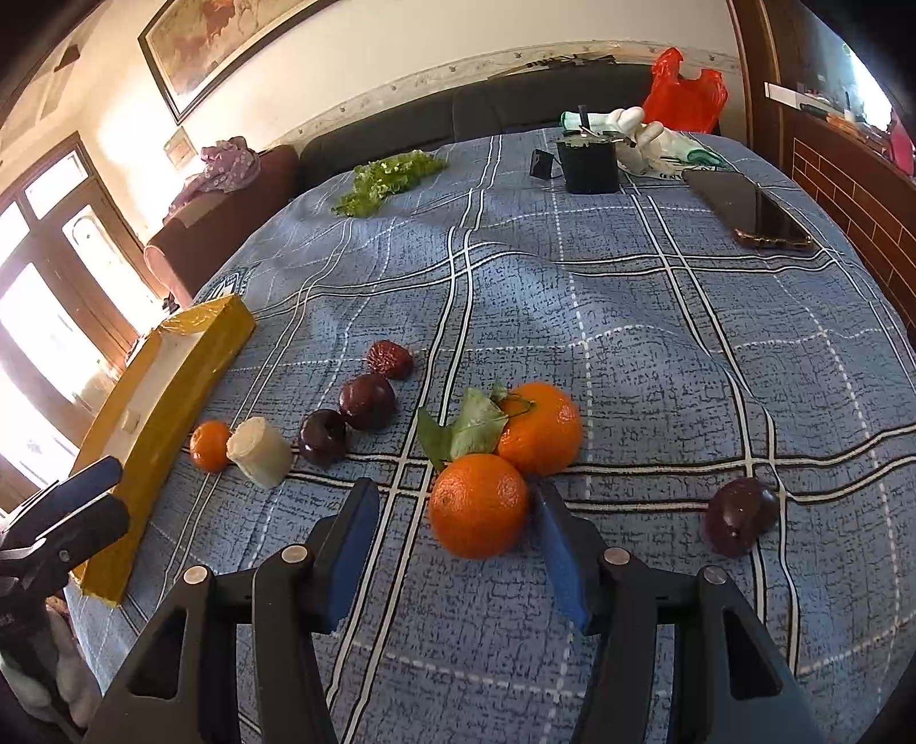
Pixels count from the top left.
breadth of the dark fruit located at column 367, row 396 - 2.8 cm
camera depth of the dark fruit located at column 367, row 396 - 16.7 cm
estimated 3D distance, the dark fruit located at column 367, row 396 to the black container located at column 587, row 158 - 27.5 cm
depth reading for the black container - 24.3 cm
